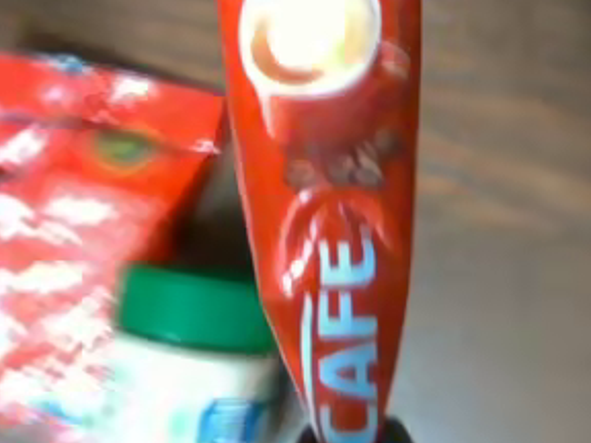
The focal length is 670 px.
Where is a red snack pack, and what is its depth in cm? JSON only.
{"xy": [95, 134], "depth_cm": 27.9}
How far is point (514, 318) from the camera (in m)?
0.270
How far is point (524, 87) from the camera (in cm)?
27.4
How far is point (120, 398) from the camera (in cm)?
22.9
